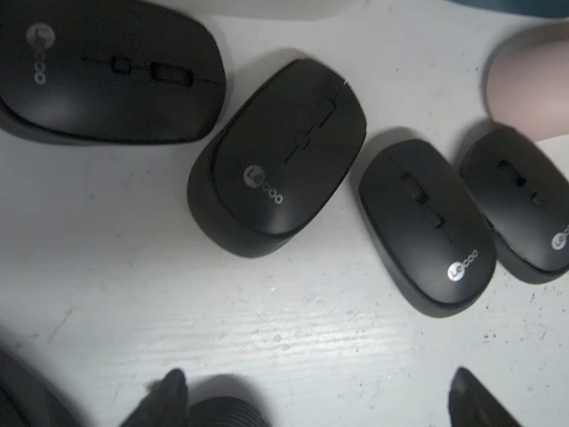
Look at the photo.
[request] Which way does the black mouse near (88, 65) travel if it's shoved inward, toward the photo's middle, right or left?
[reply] Right
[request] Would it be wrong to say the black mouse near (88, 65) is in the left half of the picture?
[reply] No
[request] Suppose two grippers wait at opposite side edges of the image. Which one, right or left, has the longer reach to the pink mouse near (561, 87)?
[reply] Left
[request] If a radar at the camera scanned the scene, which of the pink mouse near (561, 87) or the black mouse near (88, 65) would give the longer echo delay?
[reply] The pink mouse
